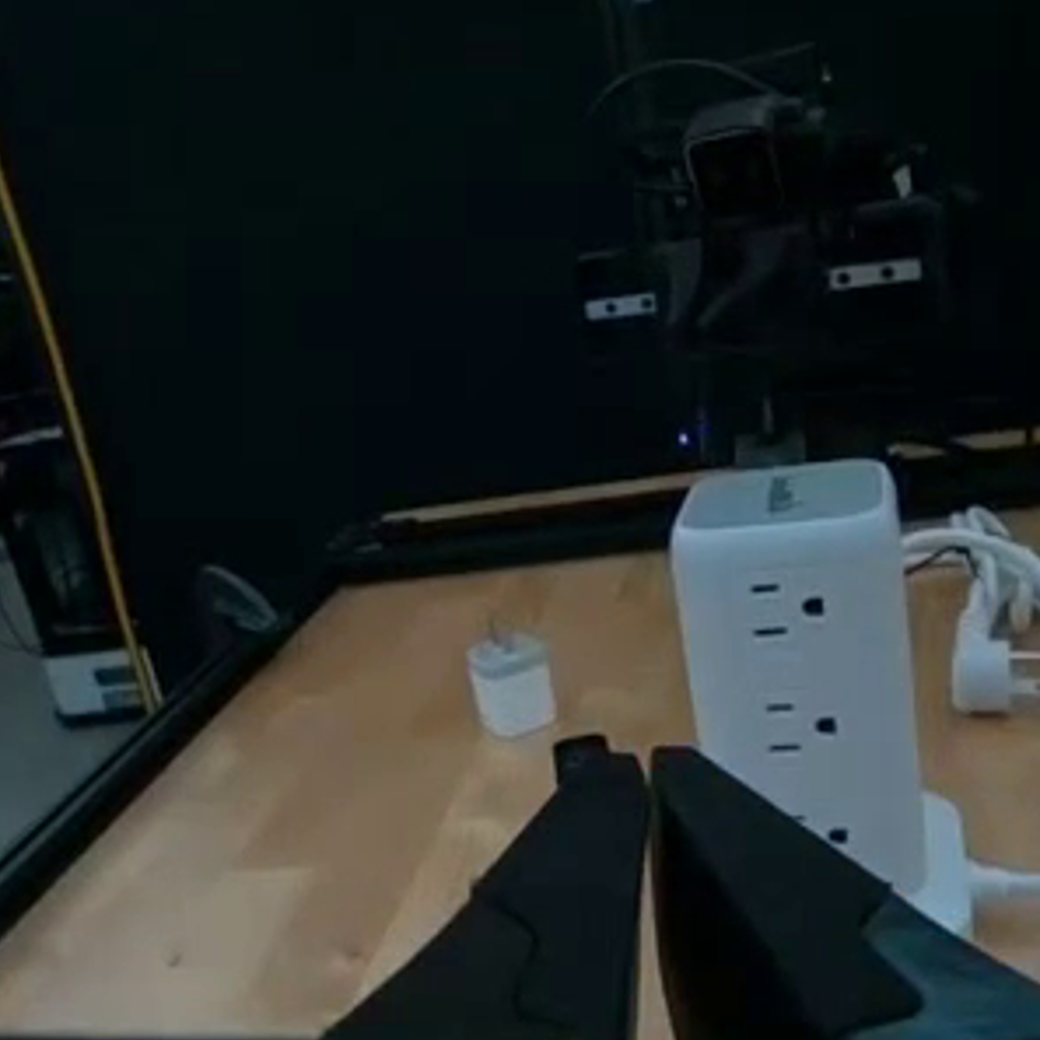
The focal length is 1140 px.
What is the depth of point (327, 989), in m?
0.400
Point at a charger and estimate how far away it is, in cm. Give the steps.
Position in the image: (512, 681)
Opposite edges: (504, 630), (517, 738)
Apparent span = sqrt((517 - 504)**2 + (738 - 630)**2) = 109 px
Real span ~ 5.4 cm
Distance = focal length * real span / apparent span = 1140 * 5.4 / 109 = 56.5 cm
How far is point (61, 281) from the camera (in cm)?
147.5
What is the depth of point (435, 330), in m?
1.404
